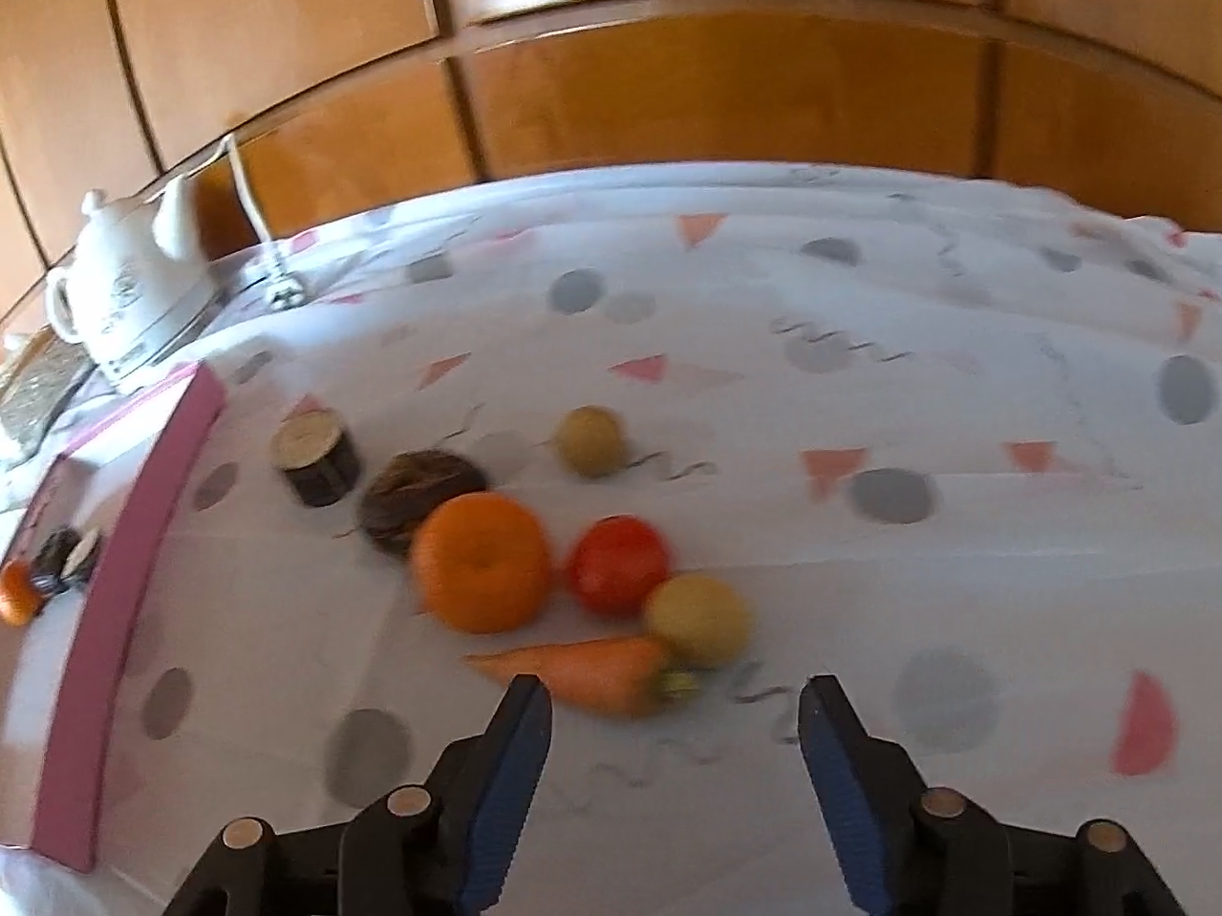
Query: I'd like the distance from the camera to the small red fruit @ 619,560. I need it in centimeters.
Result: 16.0 cm.
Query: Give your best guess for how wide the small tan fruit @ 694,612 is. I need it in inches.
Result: 1.1 in wide.
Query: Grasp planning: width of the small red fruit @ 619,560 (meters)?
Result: 0.025 m wide.
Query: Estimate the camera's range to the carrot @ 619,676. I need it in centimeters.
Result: The carrot @ 619,676 sits about 13.8 cm away.
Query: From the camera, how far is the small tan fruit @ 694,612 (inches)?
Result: About 5.8 in from the camera.
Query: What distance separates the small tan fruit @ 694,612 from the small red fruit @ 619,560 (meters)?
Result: It comes to 0.027 m.
